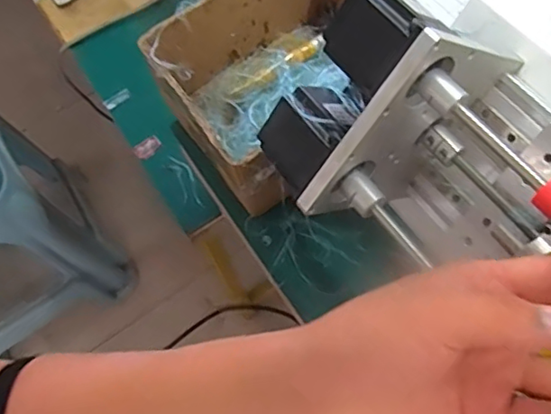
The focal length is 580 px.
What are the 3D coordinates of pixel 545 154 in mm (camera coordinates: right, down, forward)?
(171, -34, 355)

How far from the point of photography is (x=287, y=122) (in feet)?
1.224

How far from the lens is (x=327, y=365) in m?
0.265

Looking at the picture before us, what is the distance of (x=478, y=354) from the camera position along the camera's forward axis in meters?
0.288

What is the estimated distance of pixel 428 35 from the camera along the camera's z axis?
0.981 ft

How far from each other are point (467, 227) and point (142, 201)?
3.253 ft

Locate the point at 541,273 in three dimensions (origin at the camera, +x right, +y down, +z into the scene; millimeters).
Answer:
(130, 32, 278)

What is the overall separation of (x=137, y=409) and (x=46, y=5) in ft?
2.093

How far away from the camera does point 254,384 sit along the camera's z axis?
28.0 centimetres

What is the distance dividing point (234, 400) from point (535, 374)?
0.148 metres

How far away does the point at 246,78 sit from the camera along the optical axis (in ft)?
1.684

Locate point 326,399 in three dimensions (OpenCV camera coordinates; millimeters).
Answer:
(24, 85, 267)

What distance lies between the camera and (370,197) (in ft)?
1.177

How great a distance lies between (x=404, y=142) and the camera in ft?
1.248

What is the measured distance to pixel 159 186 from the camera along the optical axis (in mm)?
634
